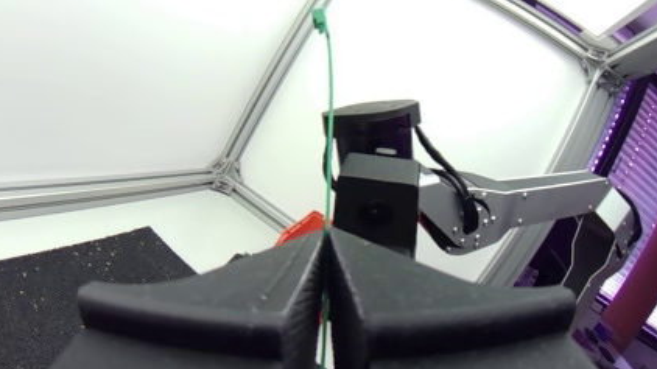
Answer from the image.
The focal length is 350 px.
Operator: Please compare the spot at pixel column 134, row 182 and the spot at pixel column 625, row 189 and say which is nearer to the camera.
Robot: the spot at pixel column 134, row 182
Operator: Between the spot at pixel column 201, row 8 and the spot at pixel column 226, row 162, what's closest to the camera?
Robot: the spot at pixel column 201, row 8
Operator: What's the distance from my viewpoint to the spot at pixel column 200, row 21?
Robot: 21.7 inches
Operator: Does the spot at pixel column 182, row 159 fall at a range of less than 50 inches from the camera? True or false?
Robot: true
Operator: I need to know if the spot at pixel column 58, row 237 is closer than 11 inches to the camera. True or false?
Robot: false
